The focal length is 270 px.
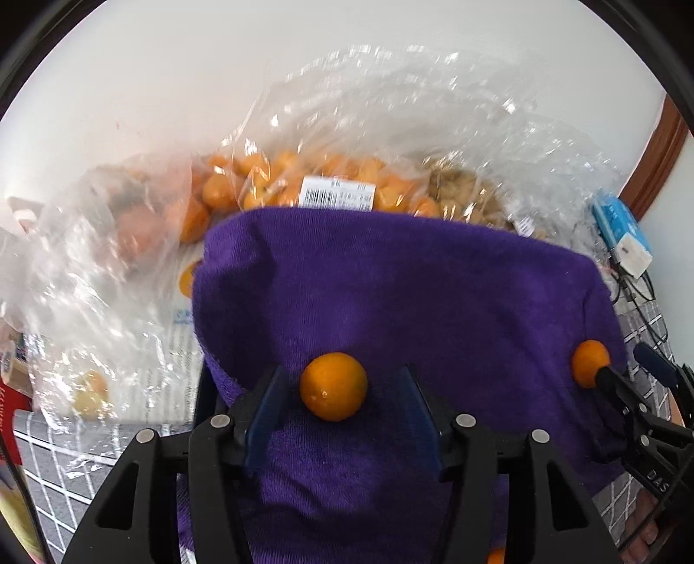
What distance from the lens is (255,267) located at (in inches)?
6.23

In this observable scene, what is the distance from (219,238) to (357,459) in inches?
6.13

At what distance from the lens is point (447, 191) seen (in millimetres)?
213

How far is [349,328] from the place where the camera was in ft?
0.54

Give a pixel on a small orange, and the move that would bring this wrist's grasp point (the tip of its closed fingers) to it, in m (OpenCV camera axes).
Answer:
(333, 386), offset (-0.004, 0.005, -0.011)

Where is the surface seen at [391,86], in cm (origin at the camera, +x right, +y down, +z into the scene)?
(4.1, -18.3, 17.1)

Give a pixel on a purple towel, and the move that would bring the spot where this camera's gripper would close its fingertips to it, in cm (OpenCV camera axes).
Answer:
(412, 304), offset (4.7, -3.2, 4.5)

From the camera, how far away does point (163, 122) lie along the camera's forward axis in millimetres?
187

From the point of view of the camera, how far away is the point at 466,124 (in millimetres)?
199

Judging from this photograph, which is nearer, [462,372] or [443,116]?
[462,372]

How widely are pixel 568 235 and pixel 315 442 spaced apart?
1.144 feet

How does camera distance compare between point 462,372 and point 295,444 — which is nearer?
point 295,444

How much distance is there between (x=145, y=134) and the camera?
0.623 feet

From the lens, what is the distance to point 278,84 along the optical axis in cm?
15.0

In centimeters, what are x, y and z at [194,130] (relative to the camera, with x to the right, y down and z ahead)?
(-15.7, -18.0, 20.7)

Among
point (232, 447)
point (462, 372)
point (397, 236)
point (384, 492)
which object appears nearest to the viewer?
point (232, 447)

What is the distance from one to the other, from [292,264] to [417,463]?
146mm

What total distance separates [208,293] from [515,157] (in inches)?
11.52

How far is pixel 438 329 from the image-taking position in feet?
0.55
